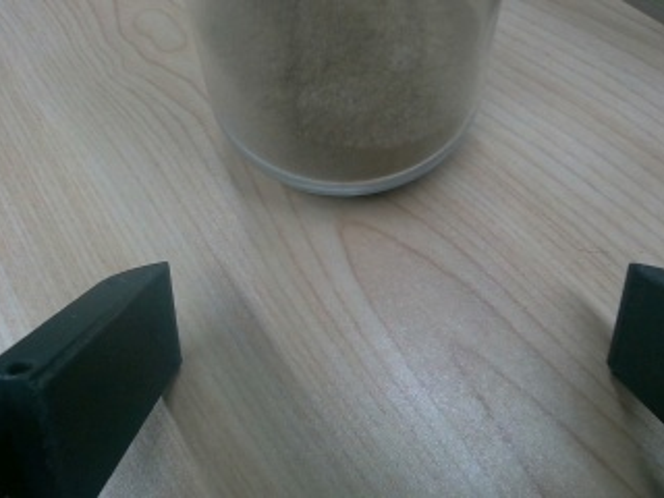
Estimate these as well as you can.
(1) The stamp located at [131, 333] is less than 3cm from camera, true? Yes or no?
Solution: This photo doesn't show any stamp.
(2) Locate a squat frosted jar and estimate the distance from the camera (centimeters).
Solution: [343, 94], 7.3cm
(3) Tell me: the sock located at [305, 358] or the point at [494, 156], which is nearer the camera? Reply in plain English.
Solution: I can't tell, because I don't see any sock.
